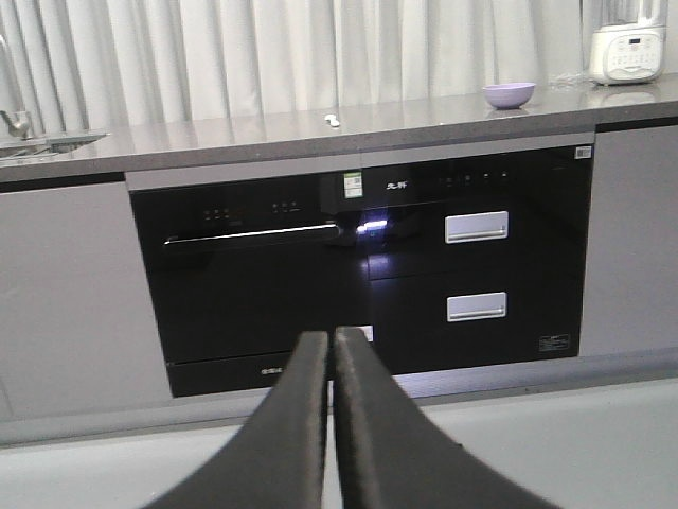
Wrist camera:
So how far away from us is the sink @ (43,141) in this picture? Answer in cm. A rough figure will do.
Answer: That's 169 centimeters.
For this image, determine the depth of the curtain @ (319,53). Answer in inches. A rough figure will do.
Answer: Somewhere near 72 inches.
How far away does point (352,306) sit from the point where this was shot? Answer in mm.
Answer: Estimated at 1440 millimeters.
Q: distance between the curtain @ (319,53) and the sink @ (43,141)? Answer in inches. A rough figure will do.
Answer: Roughly 37 inches in a straight line.
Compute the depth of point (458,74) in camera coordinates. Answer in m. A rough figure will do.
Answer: It's about 1.86 meters away.
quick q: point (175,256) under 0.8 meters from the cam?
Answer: no
